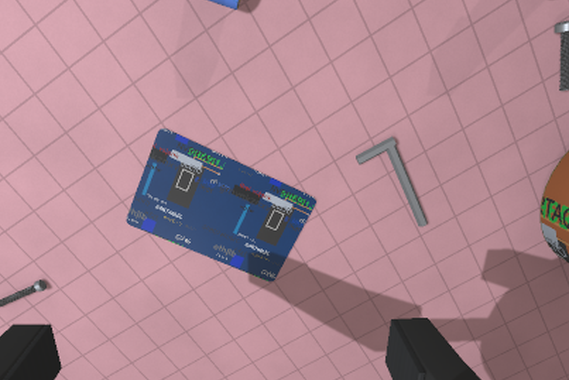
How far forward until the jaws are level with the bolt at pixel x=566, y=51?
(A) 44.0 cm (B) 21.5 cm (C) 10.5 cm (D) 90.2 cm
C
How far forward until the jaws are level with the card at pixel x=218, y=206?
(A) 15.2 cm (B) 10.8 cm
B
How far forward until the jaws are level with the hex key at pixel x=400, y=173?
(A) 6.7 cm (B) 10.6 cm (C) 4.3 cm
B
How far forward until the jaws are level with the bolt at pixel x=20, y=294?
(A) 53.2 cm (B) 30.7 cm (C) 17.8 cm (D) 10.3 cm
D
